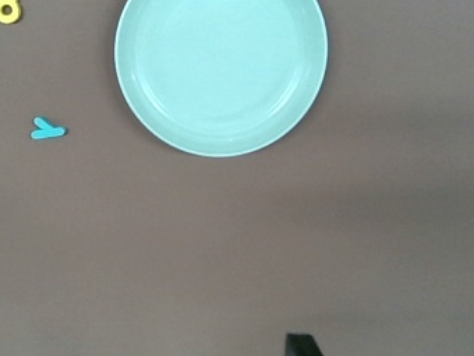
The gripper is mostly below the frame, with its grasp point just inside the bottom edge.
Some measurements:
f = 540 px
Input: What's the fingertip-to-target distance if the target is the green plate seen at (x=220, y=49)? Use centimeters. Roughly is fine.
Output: 40 centimetres
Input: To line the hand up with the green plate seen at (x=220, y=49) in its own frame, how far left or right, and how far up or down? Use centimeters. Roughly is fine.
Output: right 7 centimetres, up 11 centimetres
